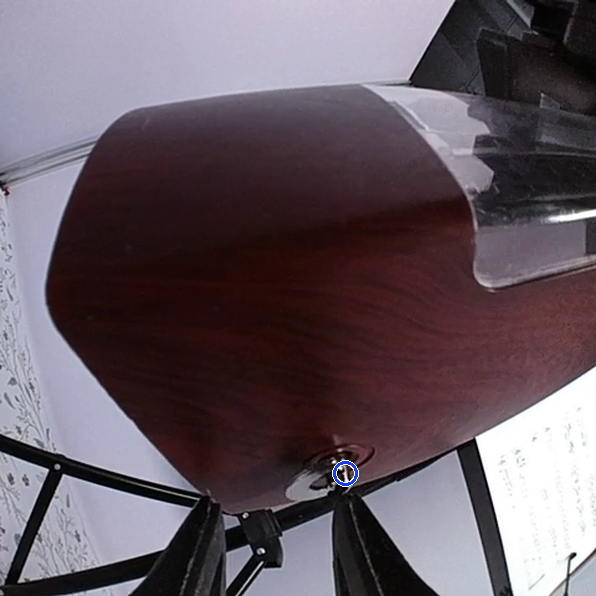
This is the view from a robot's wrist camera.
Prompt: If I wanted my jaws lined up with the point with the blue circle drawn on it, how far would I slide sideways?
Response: It comes to 1.5 centimeters right.

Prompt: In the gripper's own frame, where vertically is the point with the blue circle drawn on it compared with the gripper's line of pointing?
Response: Just 1.0 centimeters up.

